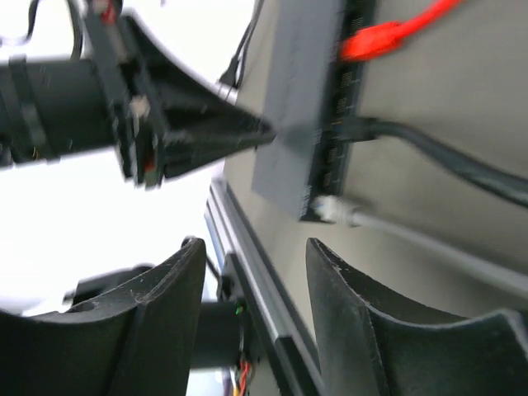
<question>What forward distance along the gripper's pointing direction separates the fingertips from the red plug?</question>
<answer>7.8 centimetres.</answer>
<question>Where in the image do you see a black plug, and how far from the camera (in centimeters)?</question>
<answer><363, 129>, 15.8 centimetres</answer>
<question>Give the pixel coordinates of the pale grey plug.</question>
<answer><334, 210></answer>
